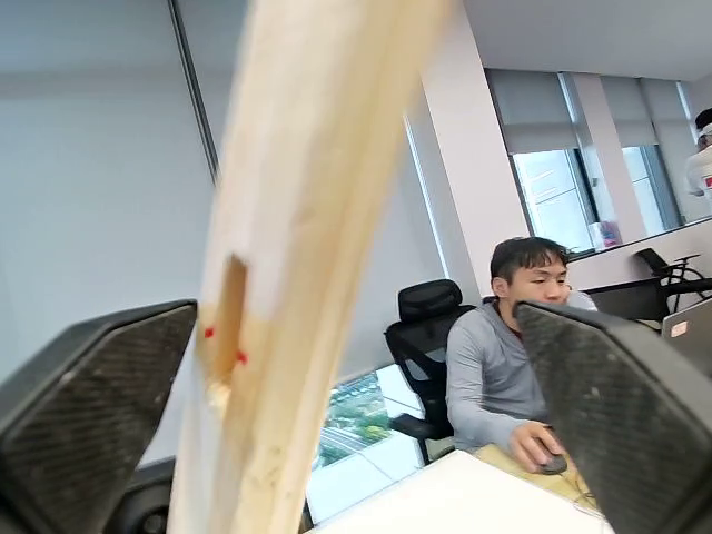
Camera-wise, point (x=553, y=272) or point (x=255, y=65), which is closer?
point (x=255, y=65)
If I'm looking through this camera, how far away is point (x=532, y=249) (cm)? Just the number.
93.8
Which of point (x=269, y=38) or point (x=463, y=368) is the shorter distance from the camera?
point (x=269, y=38)
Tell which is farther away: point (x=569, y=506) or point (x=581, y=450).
point (x=569, y=506)
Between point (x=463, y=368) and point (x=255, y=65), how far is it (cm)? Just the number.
104.4
